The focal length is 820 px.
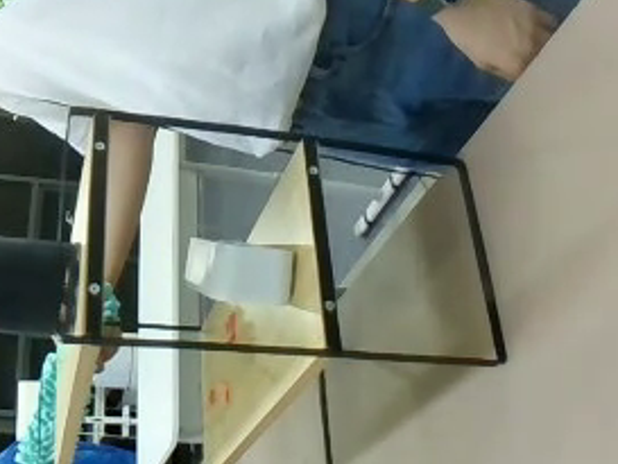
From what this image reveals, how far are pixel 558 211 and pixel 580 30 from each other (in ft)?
0.47

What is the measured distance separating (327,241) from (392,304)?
9.75 inches

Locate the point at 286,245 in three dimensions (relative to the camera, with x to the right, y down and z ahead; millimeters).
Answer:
(-19, 11, 696)

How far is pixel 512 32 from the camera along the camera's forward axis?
75.5cm

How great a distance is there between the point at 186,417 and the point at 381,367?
4.363 ft

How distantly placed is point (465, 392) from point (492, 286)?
10.1 cm

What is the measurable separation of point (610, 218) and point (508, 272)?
13.1 cm

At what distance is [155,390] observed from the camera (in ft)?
7.61

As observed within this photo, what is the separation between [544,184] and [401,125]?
0.33 meters

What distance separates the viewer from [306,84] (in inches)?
34.57

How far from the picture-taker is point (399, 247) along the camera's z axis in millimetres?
861

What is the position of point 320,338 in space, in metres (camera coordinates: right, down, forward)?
(0.009, 0.080, 0.609)

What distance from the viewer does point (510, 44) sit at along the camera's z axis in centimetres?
75.9

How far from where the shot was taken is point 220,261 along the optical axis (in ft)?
2.26

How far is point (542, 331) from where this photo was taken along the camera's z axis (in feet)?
1.99

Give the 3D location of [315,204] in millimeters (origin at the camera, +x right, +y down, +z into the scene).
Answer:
(6, -22, 649)

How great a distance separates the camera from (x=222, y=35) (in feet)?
2.60

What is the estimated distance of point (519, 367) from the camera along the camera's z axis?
628mm
